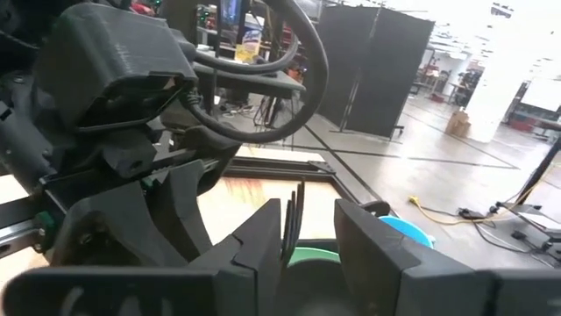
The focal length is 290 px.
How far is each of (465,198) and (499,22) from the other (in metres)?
3.76

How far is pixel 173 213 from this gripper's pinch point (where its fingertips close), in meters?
0.08

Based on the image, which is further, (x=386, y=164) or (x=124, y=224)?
(x=386, y=164)

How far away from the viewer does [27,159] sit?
12.6cm

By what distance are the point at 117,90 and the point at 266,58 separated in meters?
1.36

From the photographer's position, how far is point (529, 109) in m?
5.20

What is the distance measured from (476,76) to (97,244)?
656.5 cm

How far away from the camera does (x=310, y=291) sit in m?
0.33

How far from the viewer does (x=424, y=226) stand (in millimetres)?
2368

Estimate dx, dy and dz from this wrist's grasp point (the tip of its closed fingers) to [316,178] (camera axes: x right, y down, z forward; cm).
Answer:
(7.6, 3.1, 61.1)

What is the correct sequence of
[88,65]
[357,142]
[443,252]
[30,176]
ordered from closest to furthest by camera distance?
1. [88,65]
2. [30,176]
3. [443,252]
4. [357,142]

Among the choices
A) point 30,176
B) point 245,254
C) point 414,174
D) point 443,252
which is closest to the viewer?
point 245,254

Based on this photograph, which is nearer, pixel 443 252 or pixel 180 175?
pixel 180 175

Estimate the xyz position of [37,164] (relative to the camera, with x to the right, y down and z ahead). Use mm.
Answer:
(-109, 2, 125)

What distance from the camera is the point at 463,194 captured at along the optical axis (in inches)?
123.91

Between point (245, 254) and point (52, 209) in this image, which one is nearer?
point (245, 254)

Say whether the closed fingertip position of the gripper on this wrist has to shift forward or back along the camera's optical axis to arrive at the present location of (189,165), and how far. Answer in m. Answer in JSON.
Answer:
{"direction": "forward", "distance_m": 0.053}

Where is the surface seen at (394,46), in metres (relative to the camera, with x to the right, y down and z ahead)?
(1.481, -1.469, 3.706)

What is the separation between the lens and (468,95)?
17.774 ft

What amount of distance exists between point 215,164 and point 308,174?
1.696 ft

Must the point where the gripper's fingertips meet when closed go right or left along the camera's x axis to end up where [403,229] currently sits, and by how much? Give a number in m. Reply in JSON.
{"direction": "right", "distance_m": 0.178}

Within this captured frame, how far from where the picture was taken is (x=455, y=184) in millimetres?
3366

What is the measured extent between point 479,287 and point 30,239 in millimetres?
150

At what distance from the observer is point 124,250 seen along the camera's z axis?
127 millimetres

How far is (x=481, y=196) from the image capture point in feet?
10.62

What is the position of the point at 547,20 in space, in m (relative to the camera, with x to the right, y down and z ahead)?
(4.143, -2.159, 4.412)

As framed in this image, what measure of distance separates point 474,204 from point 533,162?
10.134ft
